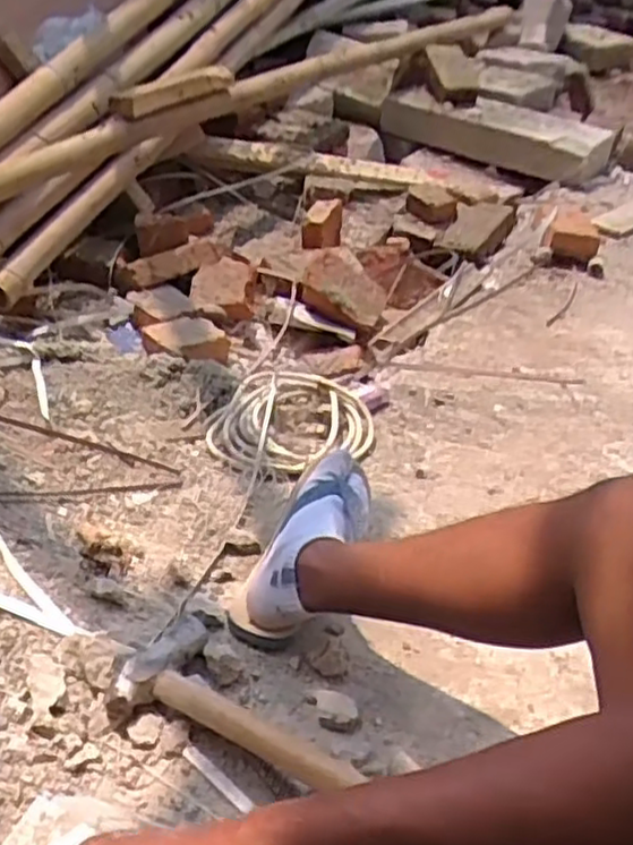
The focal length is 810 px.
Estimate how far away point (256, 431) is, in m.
1.137
